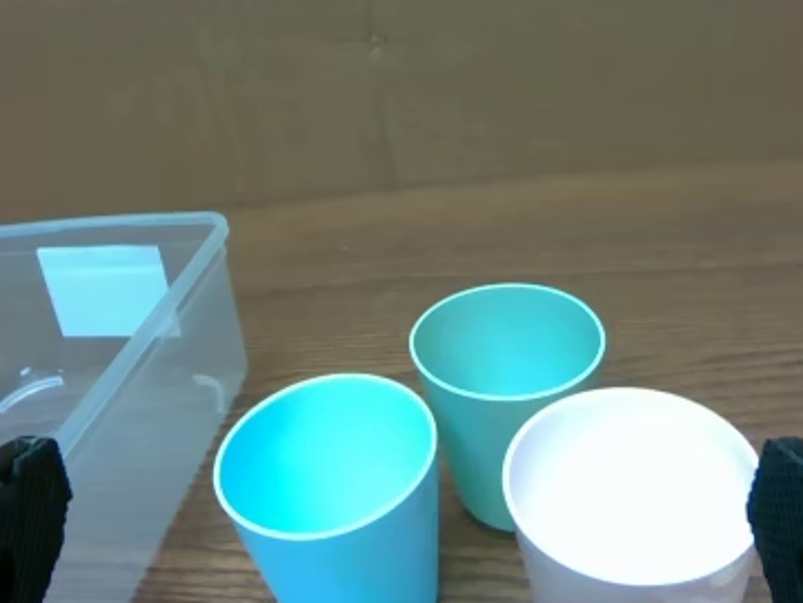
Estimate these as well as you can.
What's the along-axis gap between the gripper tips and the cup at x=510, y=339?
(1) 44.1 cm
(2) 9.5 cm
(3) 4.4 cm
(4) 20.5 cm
4
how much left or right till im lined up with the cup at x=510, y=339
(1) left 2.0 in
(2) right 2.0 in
2
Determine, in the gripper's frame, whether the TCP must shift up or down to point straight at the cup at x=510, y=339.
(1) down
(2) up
1
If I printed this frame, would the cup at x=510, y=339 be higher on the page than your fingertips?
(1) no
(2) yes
2
